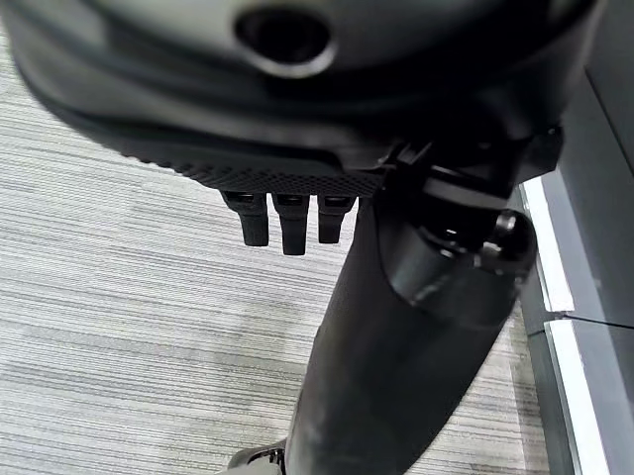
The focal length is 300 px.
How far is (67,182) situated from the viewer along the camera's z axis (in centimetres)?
65.5

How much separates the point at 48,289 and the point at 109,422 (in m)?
0.274

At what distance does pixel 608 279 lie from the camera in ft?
1.824

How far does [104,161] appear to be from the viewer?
0.692 metres

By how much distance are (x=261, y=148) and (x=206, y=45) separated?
0.064 feet

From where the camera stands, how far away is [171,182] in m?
0.694

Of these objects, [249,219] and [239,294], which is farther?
[239,294]

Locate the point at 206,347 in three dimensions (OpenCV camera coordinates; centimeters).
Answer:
(-22.8, 18.1, 54.9)

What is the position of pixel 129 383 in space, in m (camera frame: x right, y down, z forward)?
(-0.339, 0.226, 0.505)

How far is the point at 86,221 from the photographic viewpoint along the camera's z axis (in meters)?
0.622

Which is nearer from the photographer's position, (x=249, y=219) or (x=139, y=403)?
(x=249, y=219)

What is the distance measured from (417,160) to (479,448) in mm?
668

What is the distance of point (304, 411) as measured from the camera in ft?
0.281

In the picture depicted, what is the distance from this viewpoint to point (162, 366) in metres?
0.525

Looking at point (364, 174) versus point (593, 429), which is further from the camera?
point (593, 429)

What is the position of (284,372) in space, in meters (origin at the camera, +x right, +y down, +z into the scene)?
(-0.085, 0.227, 0.551)

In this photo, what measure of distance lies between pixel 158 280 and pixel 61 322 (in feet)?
0.546

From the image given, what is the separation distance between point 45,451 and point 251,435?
30.8cm

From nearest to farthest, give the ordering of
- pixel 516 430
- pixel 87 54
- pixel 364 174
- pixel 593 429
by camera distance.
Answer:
1. pixel 87 54
2. pixel 364 174
3. pixel 593 429
4. pixel 516 430

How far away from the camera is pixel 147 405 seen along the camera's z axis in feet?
1.625

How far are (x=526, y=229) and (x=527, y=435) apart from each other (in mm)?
704

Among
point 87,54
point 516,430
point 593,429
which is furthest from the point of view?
point 516,430

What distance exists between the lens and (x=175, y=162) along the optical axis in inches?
2.66
